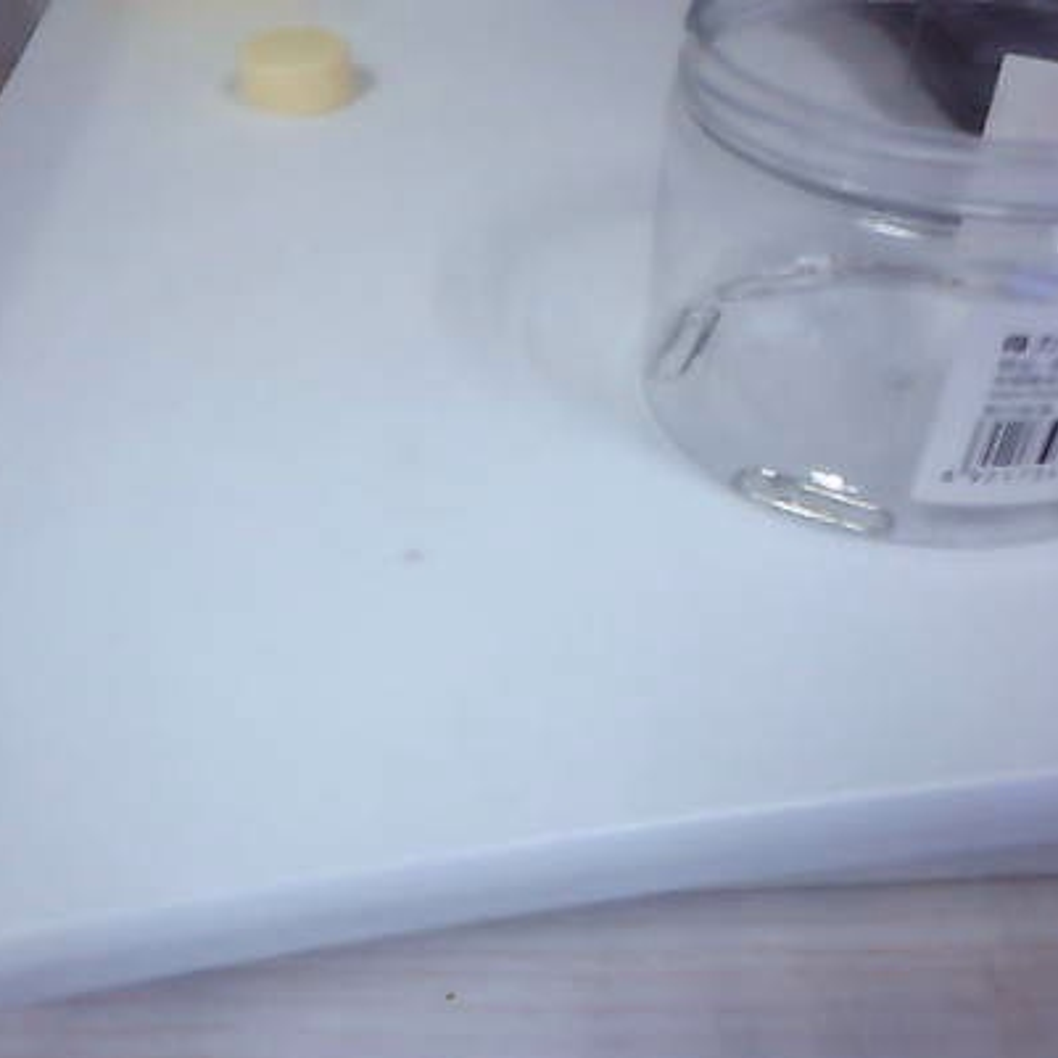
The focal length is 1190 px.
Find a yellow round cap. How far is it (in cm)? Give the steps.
Pixel: (294, 69)
Endpoints: (241, 69), (352, 69)
Span in the image = 352 - 241 = 111 px
Physical span ~ 3.1 cm
Distance = focal length * physical span / span in the image = 1190 * 3.1 / 111 = 33.2 cm
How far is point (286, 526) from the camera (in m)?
0.214
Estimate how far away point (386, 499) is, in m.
0.218
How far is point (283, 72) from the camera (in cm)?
33.4
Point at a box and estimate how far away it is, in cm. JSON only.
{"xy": [959, 265], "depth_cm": 17.2}
